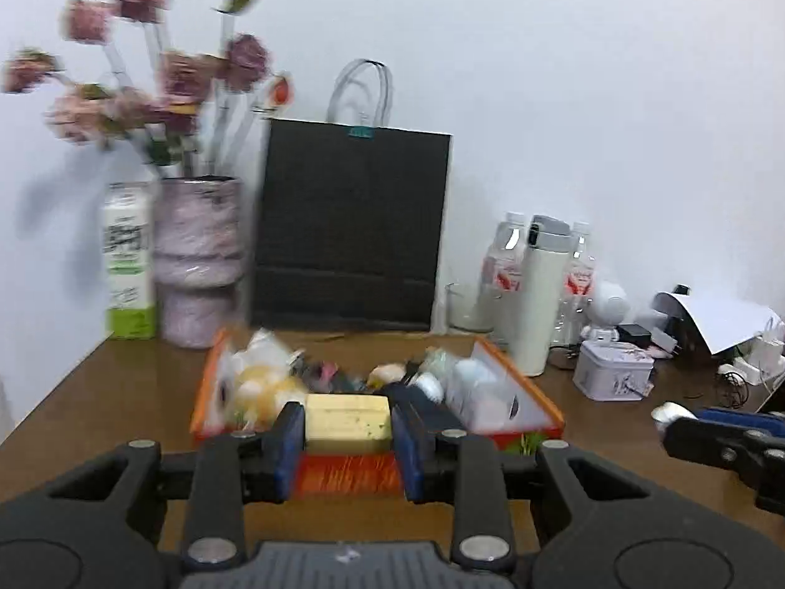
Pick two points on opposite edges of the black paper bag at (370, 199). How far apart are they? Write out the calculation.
Actual span: about 24.3 cm
Endpoints: (258, 187), (444, 207)
Apparent span = sqrt((444 - 258)^2 + (207 - 187)^2) = 187 px
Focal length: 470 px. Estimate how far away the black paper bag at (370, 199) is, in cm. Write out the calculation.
Distance = focal length * actual span / apparent span = 470 * 24.3 / 187 = 61.1 cm
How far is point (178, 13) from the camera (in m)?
0.591
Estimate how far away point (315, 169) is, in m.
0.585
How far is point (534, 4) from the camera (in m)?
0.606
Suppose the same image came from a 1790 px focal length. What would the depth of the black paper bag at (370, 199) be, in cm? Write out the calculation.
Distance = focal length * actual span / apparent span = 1790 * 24.3 / 187 = 232.6 cm
